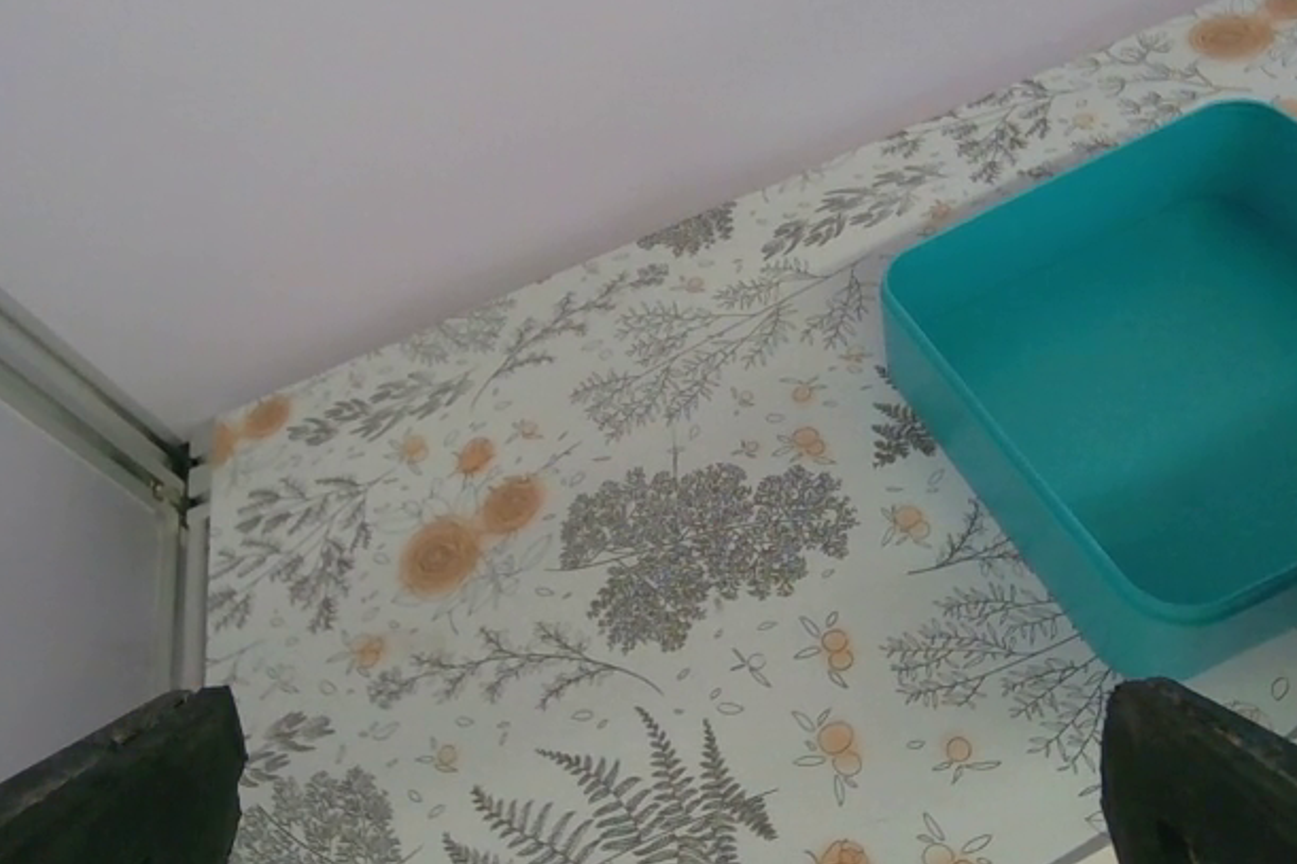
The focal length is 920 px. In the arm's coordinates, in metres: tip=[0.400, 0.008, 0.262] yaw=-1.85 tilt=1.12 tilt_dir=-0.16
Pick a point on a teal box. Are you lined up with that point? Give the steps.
Teal box: at (1217, 342)
Where the gripper would land if it went straight down: below the picture
Error right in the picture ≈ 0.177 m
Error up in the picture ≈ 0.227 m
Picture right, in the arm's axes = (cos(yaw), sin(yaw)) = (cos(-1.85), sin(-1.85)) = (-0.276, -0.961)
Picture up, in the arm's axes = (-sin(yaw), cos(yaw)) = (0.961, -0.276)
Move = error right × picture right + error up × picture up = 0.177 × (-0.276, -0.961) + 0.227 × (0.961, -0.276) = (0.169, -0.233) m
Goal = tip + move = (0.400, 0.008) + (0.169, -0.233) = (0.569, -0.225) m
Length of the move = √(0.169² + (-0.233)²) = 0.288 m
Lined up (within 0.02 m)? 0.288 ≥ 0.02, so no
